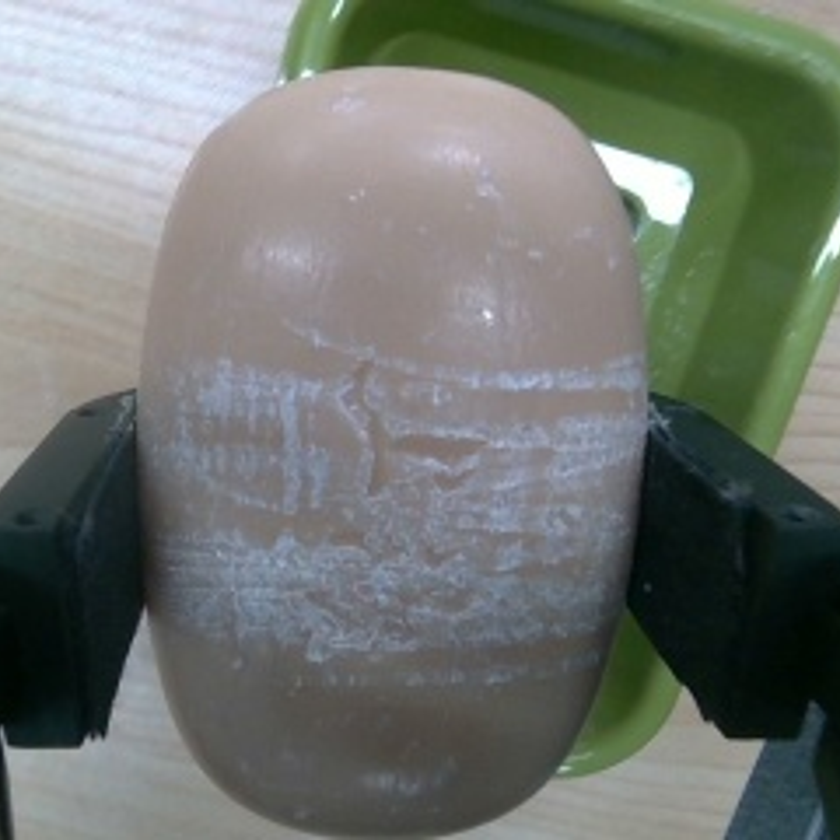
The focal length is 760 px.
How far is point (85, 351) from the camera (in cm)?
15.6
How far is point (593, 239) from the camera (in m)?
0.069
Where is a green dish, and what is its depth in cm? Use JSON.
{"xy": [712, 225], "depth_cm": 14.2}
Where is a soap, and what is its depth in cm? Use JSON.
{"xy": [390, 456], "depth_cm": 6.6}
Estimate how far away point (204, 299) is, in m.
0.067
